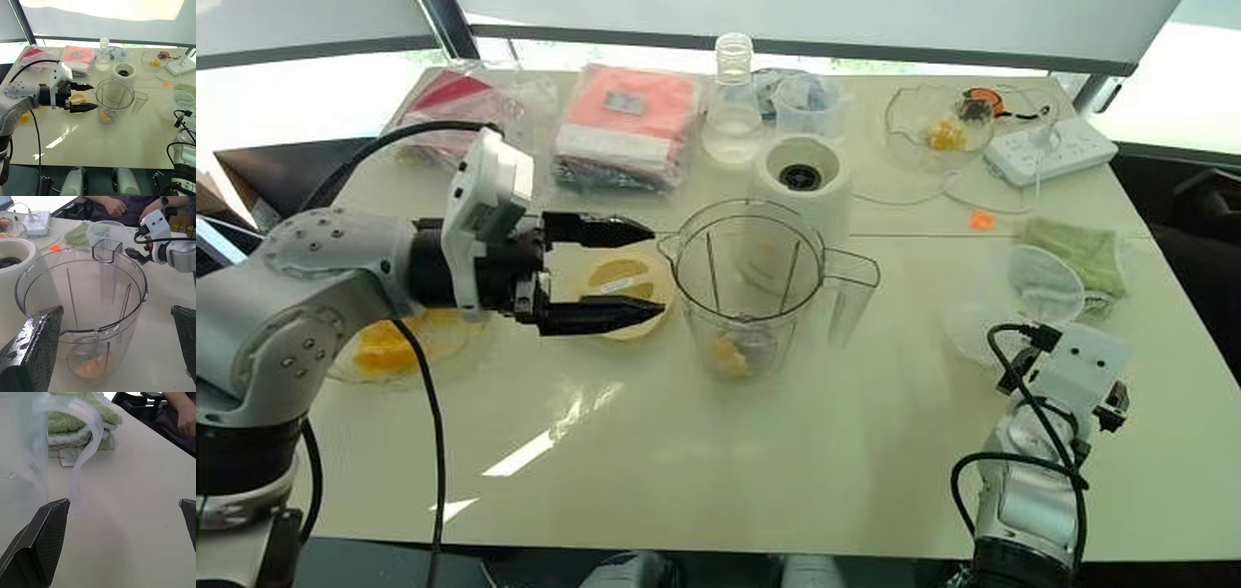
Operator: How far off is the seated person at (137, 203) from whoever took this picture? Tell me briefly.
Robot: It's 1.003m away.
Operator: How far off is point (35, 343) from whoever took this picture? Tell me briefly.
Robot: It's 0.063m away.
Operator: How far off is point (71, 331) from whoever took this picture? Tell me briefly.
Robot: It's 0.135m away.
